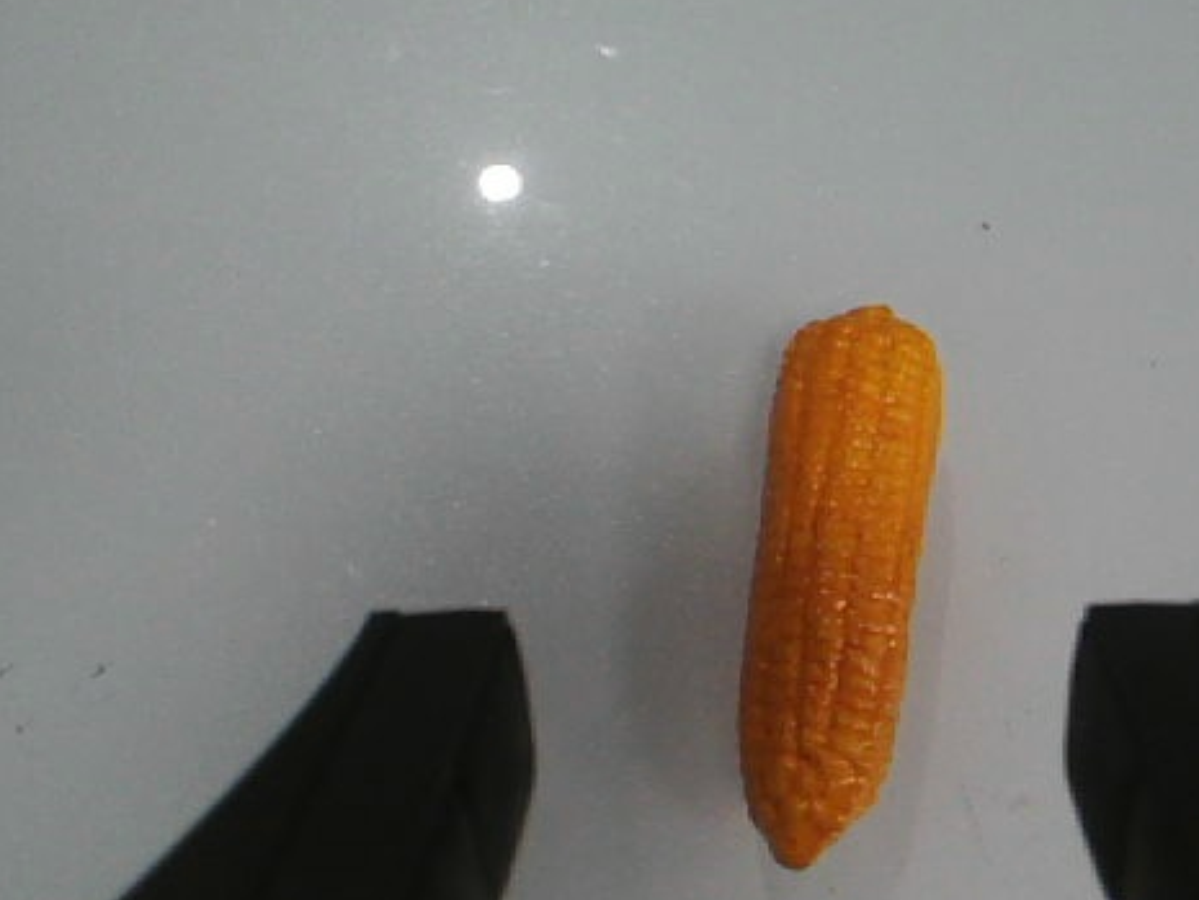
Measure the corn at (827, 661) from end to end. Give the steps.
Actual span ≈ 13.5 cm
Opposite edges: (805, 863), (868, 308)
Apparent span = √((868 - 805)² + (863 - 308)²) = 559 px
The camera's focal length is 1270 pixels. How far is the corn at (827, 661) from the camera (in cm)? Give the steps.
Depth = focal length × actual span / apparent span = 1270 × 13.5 / 559 = 30.7 cm
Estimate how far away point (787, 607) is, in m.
0.298
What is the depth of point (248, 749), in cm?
31.3
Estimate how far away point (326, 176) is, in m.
0.378
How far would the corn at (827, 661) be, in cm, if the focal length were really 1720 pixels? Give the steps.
Depth = focal length × actual span / apparent span = 1720 × 13.5 / 559 = 41.5 cm
